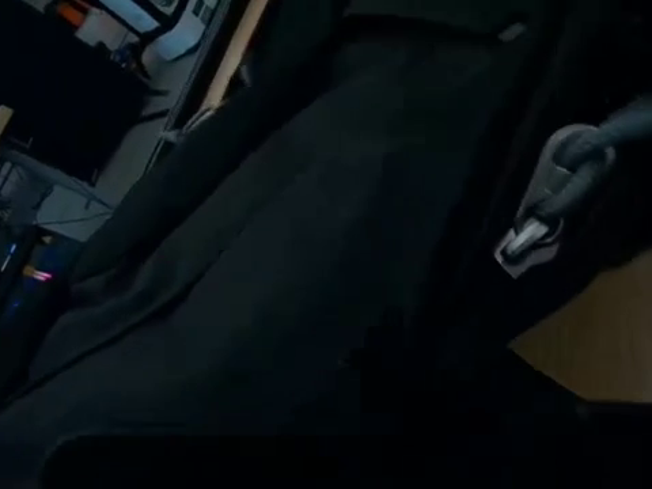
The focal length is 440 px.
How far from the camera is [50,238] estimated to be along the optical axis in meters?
2.170

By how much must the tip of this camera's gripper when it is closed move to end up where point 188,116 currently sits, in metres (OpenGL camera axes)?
(-0.158, 0.150, -0.352)

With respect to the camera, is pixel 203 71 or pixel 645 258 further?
pixel 203 71

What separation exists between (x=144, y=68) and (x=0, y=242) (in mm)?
2004

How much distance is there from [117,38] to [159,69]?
41.2 centimetres

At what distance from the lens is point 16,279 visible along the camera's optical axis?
2.117m

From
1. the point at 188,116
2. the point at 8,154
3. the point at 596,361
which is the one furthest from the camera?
the point at 8,154

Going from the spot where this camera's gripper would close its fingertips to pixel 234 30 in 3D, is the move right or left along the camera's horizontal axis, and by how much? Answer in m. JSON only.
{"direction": "left", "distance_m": 0.121}

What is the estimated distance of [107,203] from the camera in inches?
115.24

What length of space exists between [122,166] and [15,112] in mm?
676

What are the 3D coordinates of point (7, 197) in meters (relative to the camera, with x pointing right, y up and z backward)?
(-1.673, 0.247, -2.454)

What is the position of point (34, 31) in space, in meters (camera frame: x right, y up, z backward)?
(-1.735, 1.273, -2.779)

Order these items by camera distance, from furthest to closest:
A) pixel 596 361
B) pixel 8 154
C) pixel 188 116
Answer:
pixel 8 154 > pixel 188 116 > pixel 596 361

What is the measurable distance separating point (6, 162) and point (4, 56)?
66.3 cm

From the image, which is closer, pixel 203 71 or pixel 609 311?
pixel 609 311

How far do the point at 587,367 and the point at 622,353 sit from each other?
14 millimetres

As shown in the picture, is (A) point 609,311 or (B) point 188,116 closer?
(A) point 609,311

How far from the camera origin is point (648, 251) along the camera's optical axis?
6.40 inches

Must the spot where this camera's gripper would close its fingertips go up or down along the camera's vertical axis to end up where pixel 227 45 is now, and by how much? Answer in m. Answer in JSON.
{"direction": "up", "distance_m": 0.240}

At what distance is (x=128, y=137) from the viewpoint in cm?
332.9

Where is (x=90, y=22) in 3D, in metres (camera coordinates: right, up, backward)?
(-1.842, 1.746, -3.611)

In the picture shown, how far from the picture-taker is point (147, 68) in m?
3.664

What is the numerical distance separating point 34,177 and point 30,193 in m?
0.114

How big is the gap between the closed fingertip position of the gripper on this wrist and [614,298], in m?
0.111

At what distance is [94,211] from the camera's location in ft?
9.244

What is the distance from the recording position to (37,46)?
9.221 feet

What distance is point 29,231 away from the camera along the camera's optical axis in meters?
2.160
